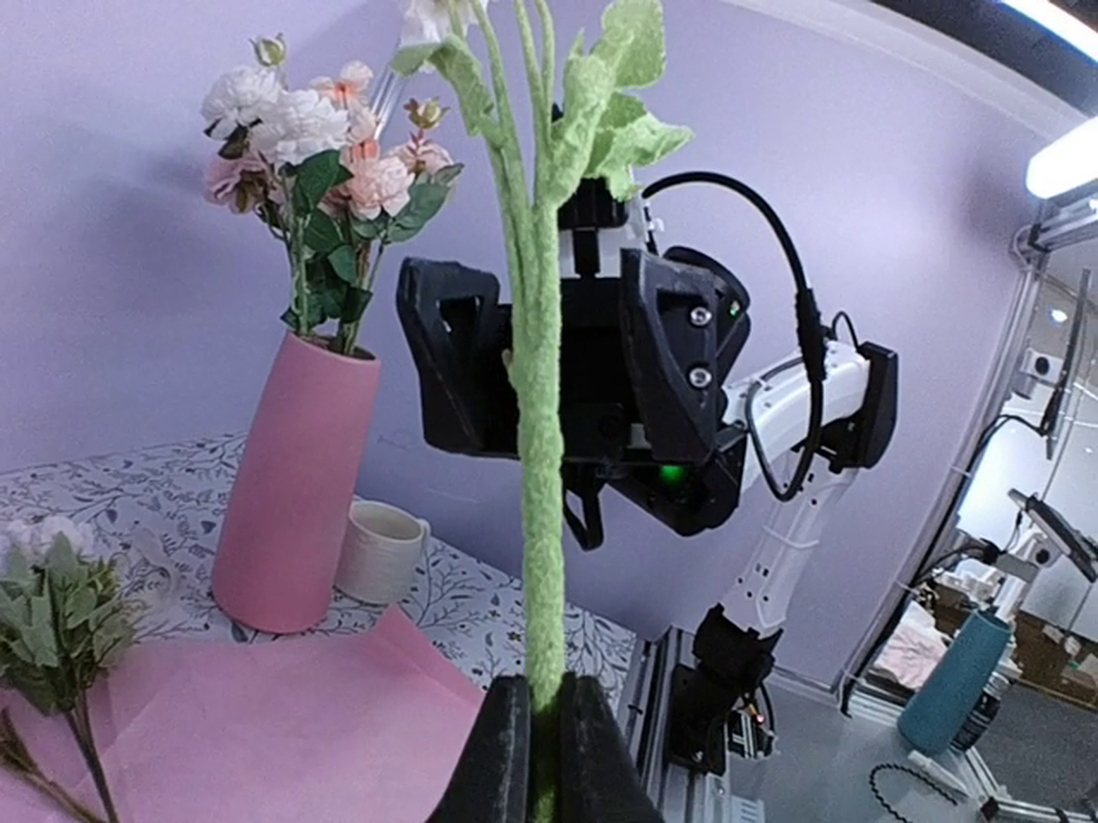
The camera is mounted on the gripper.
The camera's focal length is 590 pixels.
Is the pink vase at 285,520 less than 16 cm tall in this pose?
No
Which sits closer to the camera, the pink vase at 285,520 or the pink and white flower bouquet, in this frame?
pink and white flower bouquet
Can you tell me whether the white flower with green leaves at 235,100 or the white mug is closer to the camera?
white flower with green leaves
